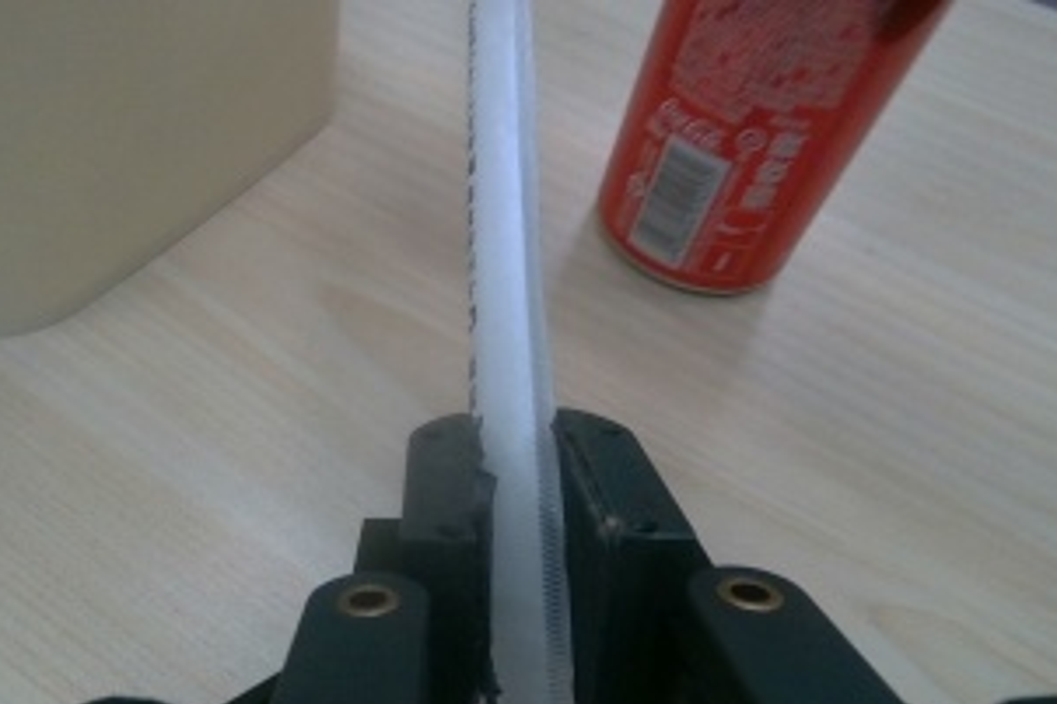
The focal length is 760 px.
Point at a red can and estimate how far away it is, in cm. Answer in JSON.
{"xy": [771, 75], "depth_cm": 15.5}
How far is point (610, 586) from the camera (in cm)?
7.5
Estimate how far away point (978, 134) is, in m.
0.274
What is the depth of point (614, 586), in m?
0.075
